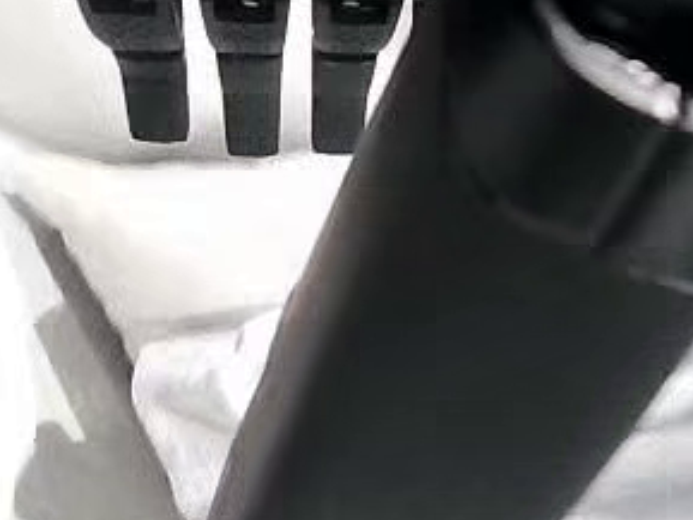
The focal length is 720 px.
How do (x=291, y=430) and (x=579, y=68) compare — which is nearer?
(x=579, y=68)

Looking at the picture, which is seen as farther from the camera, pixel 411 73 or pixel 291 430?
pixel 291 430

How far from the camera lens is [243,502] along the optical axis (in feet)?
0.310

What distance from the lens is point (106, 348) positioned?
35.5cm

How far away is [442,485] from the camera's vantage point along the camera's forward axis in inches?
3.16

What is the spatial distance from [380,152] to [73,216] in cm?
29.8

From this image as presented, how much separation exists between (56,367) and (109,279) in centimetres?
4.6

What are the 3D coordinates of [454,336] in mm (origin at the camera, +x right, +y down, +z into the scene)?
(10, 7, 66)

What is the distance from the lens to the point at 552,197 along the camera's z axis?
0.055 m

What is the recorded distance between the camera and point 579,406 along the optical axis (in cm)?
6.8

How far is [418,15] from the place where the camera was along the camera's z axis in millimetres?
63

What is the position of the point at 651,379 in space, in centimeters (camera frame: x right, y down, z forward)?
(2.7, 1.0, 6.5)

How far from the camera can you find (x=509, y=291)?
61 mm

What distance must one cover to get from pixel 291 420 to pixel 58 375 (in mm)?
281

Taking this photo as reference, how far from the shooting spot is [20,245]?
32.8 centimetres

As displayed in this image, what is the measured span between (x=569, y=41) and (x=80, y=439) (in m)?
0.326

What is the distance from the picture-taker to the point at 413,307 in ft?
0.213

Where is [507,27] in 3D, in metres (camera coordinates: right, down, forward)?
(0.011, -0.016, 0.051)

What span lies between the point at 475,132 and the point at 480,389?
0.086 feet

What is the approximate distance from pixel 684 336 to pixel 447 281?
20 mm
